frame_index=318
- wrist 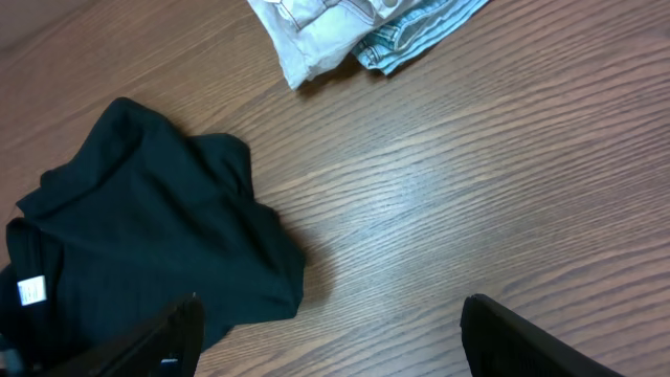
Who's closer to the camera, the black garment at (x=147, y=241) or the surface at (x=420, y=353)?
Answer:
The surface at (x=420, y=353)
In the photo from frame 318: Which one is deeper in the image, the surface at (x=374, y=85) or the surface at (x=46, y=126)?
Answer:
The surface at (x=46, y=126)
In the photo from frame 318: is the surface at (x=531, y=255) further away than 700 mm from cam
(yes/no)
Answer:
No
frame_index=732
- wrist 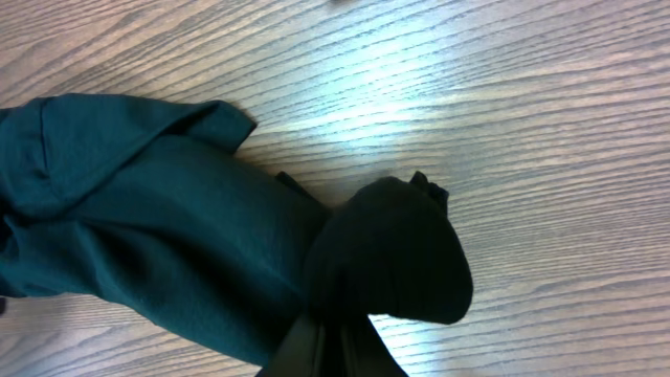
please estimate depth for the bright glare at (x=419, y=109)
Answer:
Approximately 261 mm
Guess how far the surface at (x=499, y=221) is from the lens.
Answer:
Approximately 266 mm
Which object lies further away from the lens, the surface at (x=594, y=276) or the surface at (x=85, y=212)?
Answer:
The surface at (x=85, y=212)
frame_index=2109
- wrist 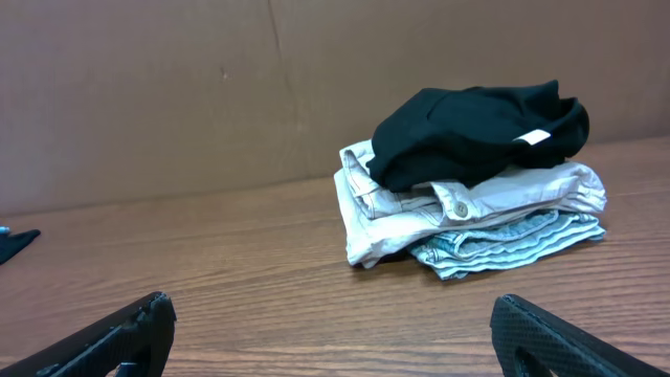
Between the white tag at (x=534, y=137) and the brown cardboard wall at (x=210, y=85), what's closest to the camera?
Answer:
The white tag
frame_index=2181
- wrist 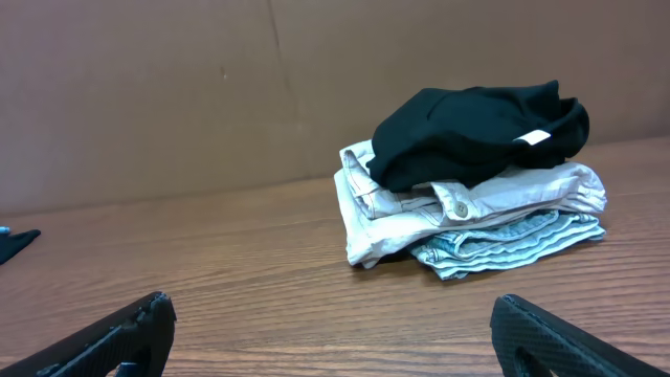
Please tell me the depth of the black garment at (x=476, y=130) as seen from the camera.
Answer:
Approximately 347 mm
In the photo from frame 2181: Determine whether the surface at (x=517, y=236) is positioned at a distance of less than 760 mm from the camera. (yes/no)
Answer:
Yes
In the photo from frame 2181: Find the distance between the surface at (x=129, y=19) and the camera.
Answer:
Approximately 528 mm
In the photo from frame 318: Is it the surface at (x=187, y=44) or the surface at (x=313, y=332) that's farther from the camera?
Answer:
The surface at (x=187, y=44)
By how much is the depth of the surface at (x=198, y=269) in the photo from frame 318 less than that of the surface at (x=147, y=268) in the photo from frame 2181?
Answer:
130 mm
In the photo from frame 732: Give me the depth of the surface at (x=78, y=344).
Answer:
Approximately 364 mm
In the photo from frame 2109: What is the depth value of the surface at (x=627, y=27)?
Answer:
Approximately 497 mm
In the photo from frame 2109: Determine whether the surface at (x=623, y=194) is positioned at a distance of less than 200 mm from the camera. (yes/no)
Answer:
No
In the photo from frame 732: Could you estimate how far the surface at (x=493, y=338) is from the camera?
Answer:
Approximately 284 mm
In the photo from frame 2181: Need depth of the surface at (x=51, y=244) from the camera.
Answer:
Approximately 603 mm
